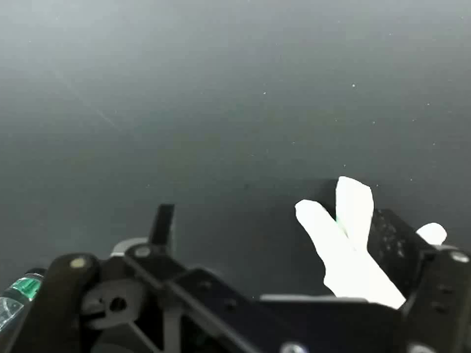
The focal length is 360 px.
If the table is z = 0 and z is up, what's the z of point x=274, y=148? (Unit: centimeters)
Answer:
Roughly 0.0 centimeters.
